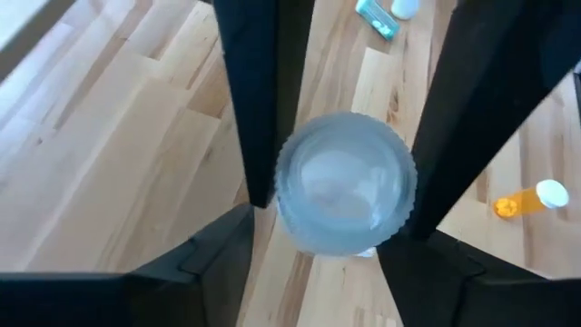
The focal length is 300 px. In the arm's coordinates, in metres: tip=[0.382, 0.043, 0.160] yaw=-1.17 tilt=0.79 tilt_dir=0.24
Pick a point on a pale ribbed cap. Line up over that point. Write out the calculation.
Pale ribbed cap: pixel (345, 182)
Where the gripper would land: (319, 217)
Offset right in the image ~ -0.003 m
Offset up in the image ~ -0.002 m
Image right, in the arm's axes = (cos(yaw), sin(yaw)) = (cos(-1.17), sin(-1.17)) = (0.390, -0.921)
Image up, in the arm's axes = (-sin(yaw), cos(yaw)) = (0.921, 0.390)
Move = offset right * image right + offset up * image up = -0.003 * (0.390, -0.921) + (-0.002) * (0.921, 0.390) = (-0.003, 0.002) m
Goal = tip + move = (0.382, 0.043) + (-0.003, 0.002) = (0.379, 0.045) m
Length of the move = sqrt((-0.003)**2 + 0.002**2) = 0.004 m
Lined up to begin with (within 0.02 m)? 0.004 < 0.02, so yes
